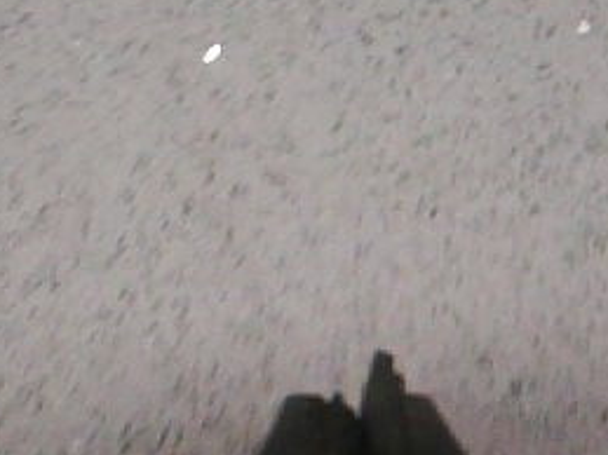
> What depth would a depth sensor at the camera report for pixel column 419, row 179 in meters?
0.294 meters
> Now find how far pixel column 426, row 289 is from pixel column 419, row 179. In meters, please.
0.031 meters
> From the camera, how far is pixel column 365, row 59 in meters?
0.311 meters
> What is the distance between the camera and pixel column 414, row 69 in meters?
0.309 meters
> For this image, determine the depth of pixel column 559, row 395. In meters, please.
0.268 meters
